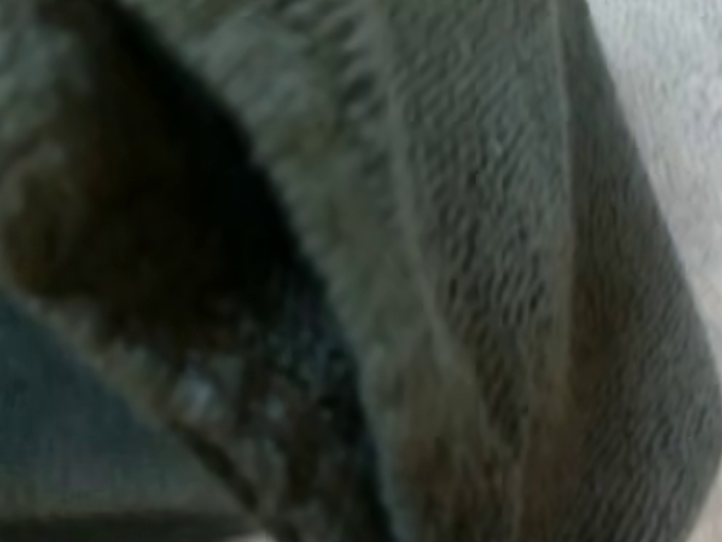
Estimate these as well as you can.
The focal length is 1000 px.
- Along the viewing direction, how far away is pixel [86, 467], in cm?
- Approximately 17.4 centimetres.
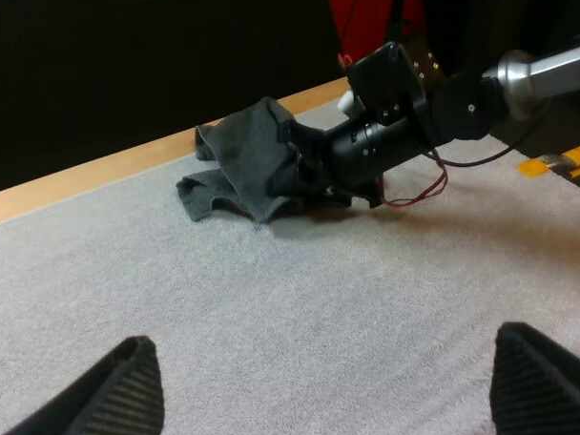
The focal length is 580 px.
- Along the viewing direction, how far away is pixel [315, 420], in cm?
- Approximately 47.2 centimetres.
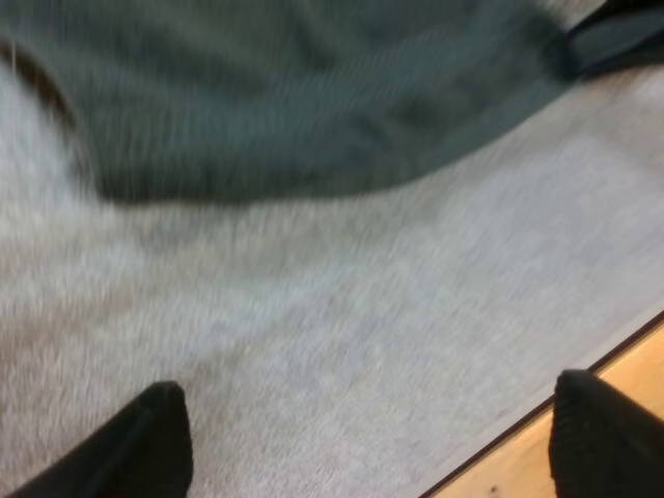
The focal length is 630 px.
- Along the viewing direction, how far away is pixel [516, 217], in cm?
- Approximately 34.3 centimetres.
